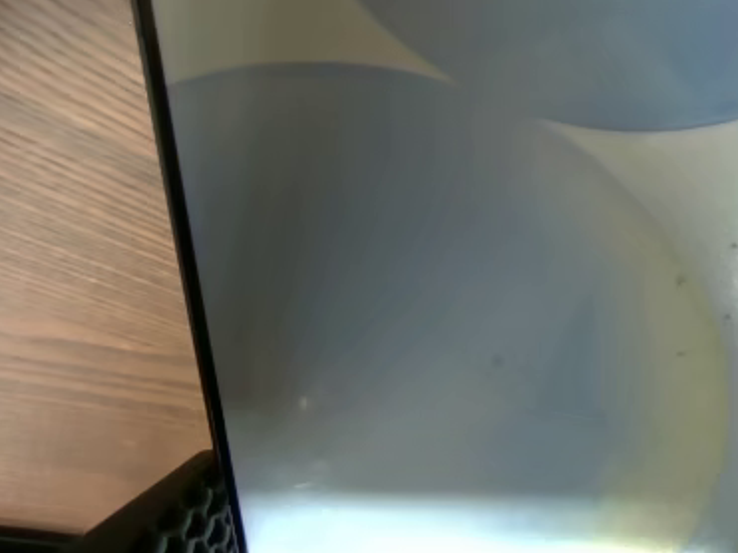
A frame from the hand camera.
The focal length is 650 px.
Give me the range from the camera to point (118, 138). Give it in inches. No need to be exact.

8

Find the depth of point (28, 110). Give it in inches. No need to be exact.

7

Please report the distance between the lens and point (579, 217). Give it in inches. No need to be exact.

3

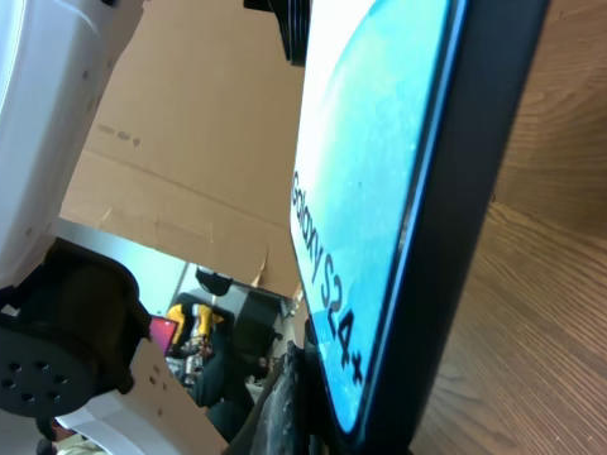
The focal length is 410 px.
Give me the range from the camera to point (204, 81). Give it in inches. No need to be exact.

32

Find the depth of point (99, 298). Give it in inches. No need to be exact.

11

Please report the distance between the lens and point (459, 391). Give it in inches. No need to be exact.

15

